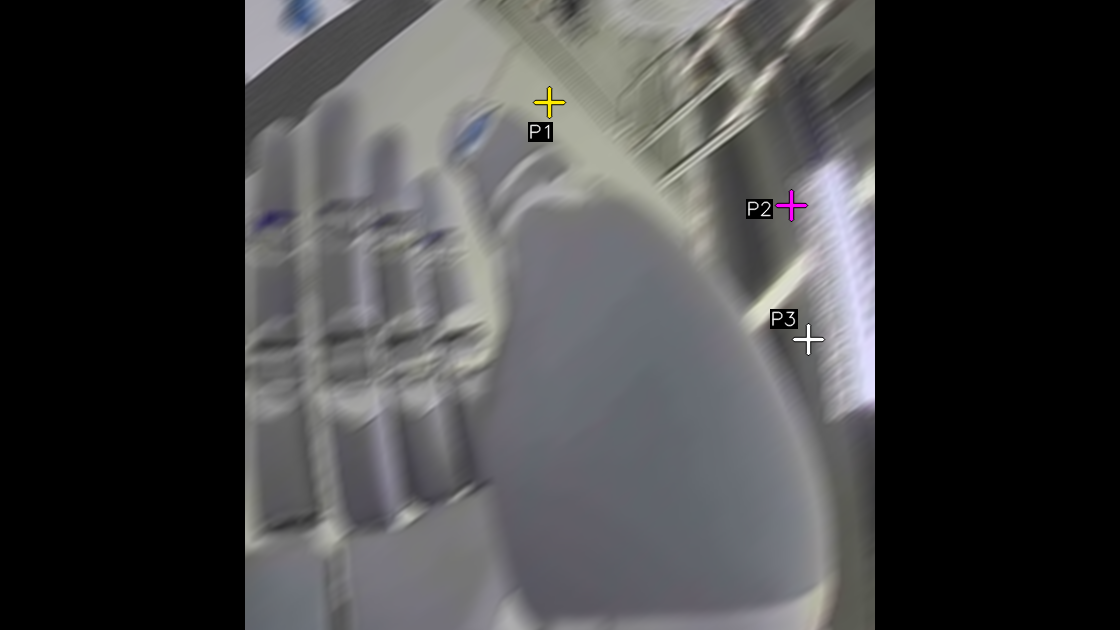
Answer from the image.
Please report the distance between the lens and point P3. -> 231.2 centimeters
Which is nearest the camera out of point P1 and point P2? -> point P1
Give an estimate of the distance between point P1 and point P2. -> 209.8 centimeters
